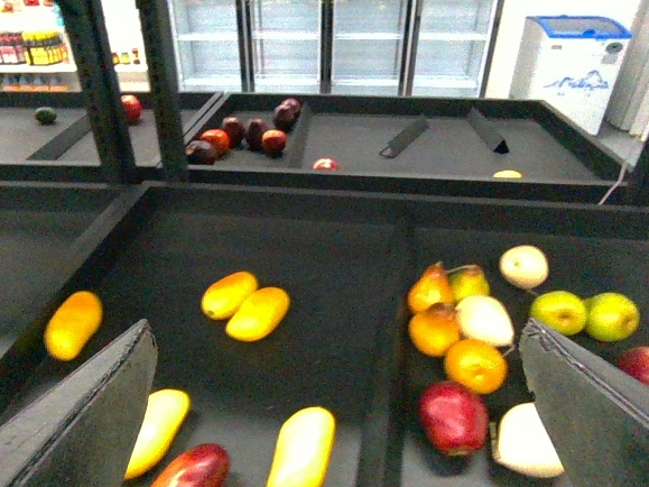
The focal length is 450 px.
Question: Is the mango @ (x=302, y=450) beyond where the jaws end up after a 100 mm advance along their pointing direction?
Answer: yes

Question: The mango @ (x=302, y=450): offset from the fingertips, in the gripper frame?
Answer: 3 mm to the right, then 386 mm down, then 228 mm forward

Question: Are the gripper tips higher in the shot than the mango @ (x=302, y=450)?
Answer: yes

